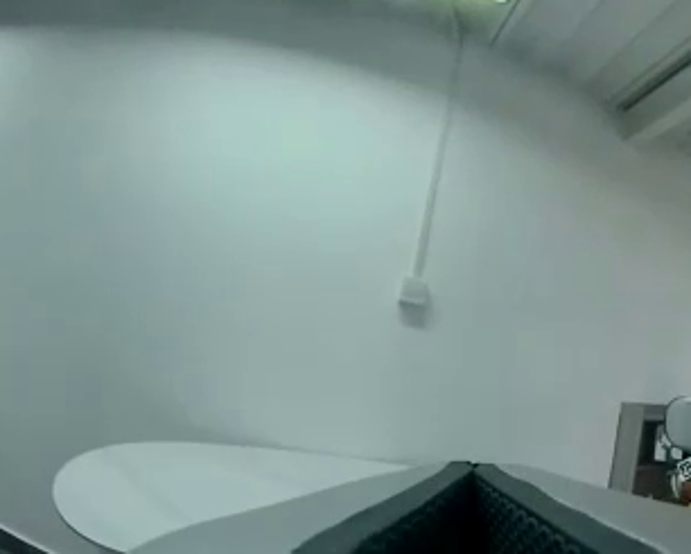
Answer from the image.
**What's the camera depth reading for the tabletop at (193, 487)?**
28 inches

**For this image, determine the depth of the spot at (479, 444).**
41 inches

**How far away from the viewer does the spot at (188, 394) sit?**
41 inches

